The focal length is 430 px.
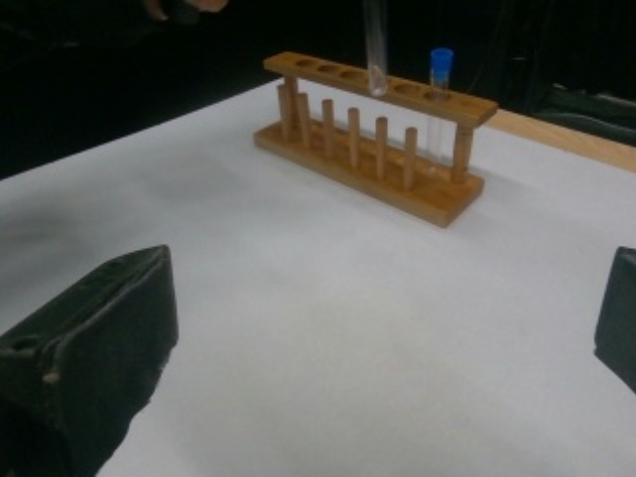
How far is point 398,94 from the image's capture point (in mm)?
358

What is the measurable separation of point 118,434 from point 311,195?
0.34 metres

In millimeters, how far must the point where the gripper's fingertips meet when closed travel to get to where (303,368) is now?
168

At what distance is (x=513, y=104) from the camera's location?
1605mm

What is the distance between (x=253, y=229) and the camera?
37.0 centimetres

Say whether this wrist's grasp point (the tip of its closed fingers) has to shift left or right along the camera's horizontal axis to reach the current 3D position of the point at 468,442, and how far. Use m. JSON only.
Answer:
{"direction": "right", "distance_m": 0.063}

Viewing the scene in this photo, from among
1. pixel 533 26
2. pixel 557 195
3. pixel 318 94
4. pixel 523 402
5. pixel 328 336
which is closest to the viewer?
pixel 523 402

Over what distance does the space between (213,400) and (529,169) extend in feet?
1.15

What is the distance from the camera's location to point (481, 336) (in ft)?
0.88

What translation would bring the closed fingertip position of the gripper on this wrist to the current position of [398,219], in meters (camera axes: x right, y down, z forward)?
(0.054, -0.022, 0.255)

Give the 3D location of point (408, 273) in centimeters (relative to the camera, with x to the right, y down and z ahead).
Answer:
(6.7, 2.6, 31.6)

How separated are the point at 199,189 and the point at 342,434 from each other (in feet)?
0.91

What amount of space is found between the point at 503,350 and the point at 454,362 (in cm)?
3.3

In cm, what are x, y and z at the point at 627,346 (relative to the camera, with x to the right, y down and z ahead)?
(5.6, 2.0, 7.5)

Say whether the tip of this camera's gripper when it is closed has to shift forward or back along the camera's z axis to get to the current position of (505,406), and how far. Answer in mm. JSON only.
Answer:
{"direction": "forward", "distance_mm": 120}

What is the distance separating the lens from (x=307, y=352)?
0.27 m

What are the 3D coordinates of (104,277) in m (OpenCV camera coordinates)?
(-0.036, 0.006, 0.074)

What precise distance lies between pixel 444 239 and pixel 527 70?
1.49 meters

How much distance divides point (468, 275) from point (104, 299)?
0.28m

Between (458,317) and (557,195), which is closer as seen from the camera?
(458,317)

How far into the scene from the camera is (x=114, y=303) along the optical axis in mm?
68

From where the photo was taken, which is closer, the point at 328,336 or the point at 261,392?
the point at 261,392

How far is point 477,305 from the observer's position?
0.944 feet

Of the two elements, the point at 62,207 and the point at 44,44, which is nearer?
the point at 44,44

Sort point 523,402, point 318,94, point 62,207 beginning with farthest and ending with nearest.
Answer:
1. point 318,94
2. point 62,207
3. point 523,402

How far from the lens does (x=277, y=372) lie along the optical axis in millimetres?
260

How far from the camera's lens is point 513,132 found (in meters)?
0.52
